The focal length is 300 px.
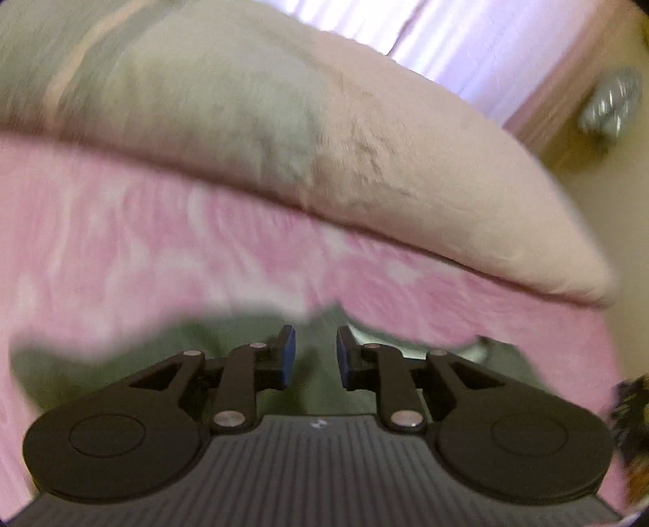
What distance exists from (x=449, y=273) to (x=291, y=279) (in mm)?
206

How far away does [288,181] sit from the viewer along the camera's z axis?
0.857 ft

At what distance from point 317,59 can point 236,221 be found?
0.787ft

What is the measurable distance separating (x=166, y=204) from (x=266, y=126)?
0.343ft

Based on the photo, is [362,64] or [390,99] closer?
[390,99]

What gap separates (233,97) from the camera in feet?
0.708

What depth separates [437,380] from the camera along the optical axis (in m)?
0.080

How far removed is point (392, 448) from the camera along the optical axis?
5.2cm

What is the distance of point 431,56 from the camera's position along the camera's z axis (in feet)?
3.621

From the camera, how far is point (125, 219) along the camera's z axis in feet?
0.629

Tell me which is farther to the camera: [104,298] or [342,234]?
[342,234]

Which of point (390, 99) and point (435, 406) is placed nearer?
point (435, 406)

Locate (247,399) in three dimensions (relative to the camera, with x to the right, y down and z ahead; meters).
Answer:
(-0.019, 0.034, 0.069)

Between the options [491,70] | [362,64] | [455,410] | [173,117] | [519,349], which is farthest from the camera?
[491,70]

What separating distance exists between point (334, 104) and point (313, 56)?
12.3 centimetres

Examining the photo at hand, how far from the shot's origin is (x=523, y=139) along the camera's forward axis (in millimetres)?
1241

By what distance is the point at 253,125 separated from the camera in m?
0.227

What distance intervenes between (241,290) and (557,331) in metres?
0.537

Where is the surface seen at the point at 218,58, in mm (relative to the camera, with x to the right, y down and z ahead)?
(-94, -186, 213)

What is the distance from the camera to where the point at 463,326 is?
0.969ft

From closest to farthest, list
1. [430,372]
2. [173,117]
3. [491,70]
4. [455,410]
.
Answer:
[455,410]
[430,372]
[173,117]
[491,70]

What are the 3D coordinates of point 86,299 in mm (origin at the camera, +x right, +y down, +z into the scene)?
(-150, 22, 147)

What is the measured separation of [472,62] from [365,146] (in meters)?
1.425
